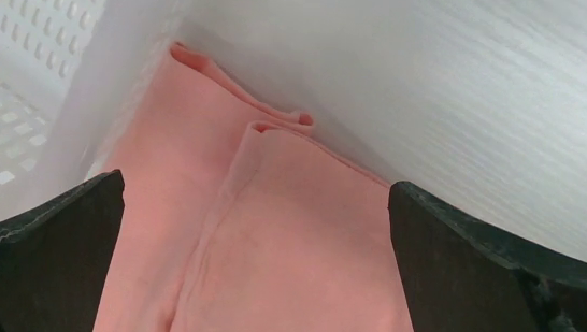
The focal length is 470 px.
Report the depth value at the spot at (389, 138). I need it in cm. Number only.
21.6
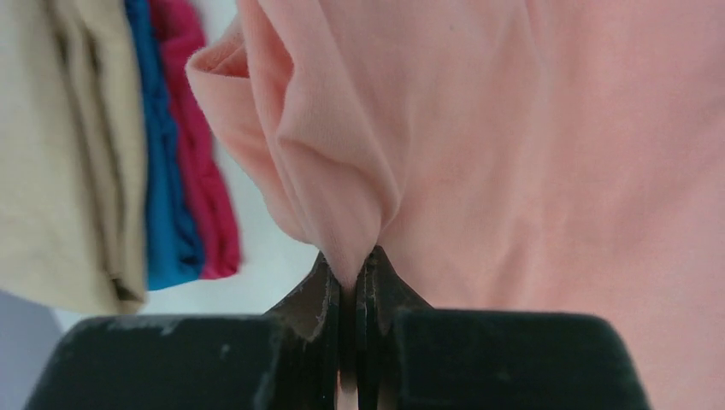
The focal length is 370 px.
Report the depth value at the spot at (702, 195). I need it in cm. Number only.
16.6
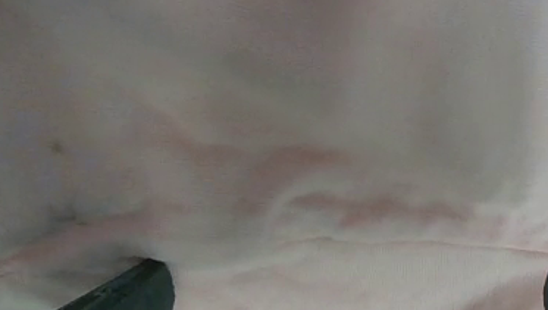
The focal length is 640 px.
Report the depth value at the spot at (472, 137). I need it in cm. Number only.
15.1
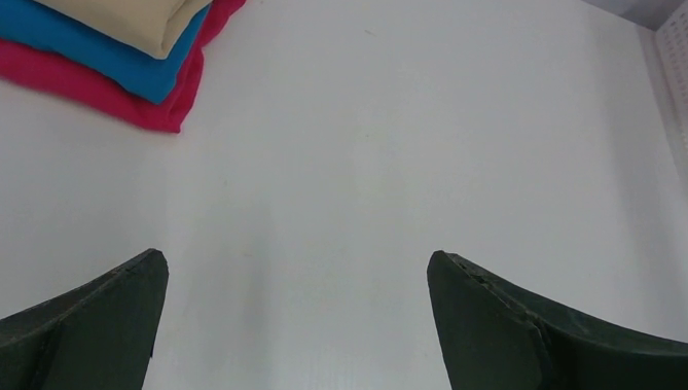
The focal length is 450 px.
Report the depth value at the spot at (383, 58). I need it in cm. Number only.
42.9
